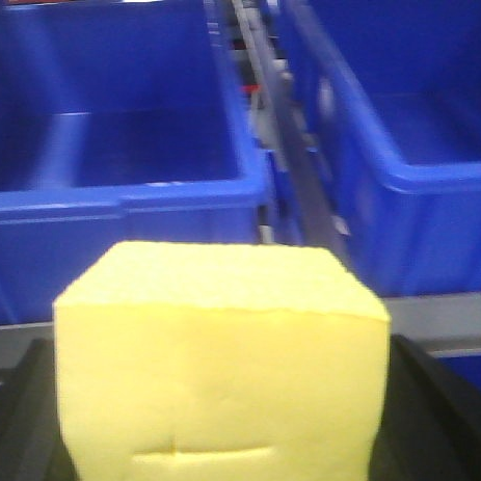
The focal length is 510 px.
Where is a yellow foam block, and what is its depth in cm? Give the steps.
Location: (220, 365)
Opposite edges: (55, 369), (386, 369)
Span in pixels = 386 - 55 = 331 px
Physical span ~ 5.4 cm
Distance from the camera = focal length * physical span / span in pixels = 510 * 5.4 / 331 = 8.3 cm
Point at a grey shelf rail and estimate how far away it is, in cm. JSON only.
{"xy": [468, 317], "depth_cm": 52.7}
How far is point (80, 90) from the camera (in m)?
0.823
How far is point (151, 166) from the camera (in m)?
0.721
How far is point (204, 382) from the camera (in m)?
0.083
